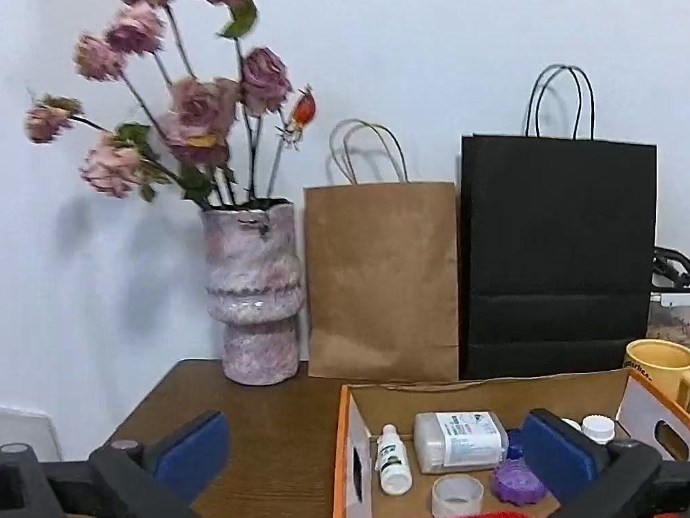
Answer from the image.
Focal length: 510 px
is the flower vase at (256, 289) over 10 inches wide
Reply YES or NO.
NO.
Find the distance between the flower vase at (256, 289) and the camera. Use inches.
I'd say 25 inches.
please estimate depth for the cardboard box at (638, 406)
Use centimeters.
I'd say 50 centimeters.
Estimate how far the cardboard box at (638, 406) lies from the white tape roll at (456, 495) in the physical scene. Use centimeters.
roughly 25 centimeters
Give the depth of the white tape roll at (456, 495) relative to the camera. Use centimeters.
The camera is 41 centimeters from the white tape roll at (456, 495).
